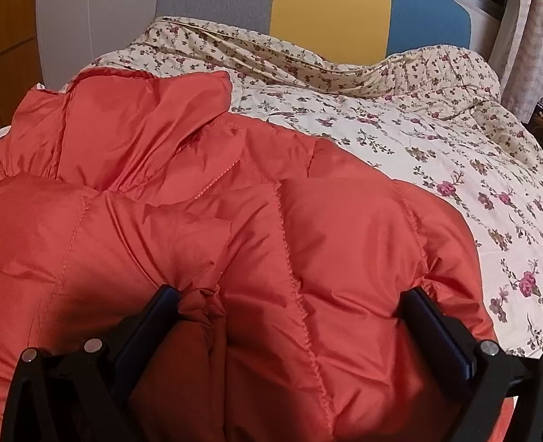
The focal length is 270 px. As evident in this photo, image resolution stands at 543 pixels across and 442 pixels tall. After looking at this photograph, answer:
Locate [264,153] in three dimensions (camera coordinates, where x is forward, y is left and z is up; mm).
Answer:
(168, 5, 43)

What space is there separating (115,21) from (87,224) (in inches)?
53.68

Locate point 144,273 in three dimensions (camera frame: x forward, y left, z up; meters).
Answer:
(0.105, 0.054, -0.022)

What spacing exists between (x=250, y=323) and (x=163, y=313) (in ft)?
0.109

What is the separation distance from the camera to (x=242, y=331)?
93 mm

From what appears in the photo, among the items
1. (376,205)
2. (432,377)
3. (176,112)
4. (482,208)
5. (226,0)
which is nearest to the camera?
(432,377)

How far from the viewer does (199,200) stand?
137mm

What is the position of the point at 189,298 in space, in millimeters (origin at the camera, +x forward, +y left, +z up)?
(103, 34, -31)

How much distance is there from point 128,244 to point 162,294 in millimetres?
30

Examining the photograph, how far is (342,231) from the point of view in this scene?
11.9cm

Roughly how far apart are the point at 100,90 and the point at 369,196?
0.195 m

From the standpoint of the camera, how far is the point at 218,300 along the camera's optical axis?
0.343 ft

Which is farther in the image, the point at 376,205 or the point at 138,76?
the point at 138,76

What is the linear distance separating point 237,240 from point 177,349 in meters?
0.052

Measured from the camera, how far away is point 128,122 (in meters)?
0.157

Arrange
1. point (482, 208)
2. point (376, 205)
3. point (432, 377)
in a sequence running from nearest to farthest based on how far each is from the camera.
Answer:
point (432, 377)
point (376, 205)
point (482, 208)

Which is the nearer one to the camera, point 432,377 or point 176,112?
point 432,377

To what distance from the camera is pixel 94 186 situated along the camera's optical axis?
0.139 meters

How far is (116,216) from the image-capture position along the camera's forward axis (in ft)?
0.359

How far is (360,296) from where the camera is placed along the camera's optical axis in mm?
96

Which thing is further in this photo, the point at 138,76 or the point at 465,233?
the point at 138,76

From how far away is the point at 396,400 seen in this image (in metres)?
0.072
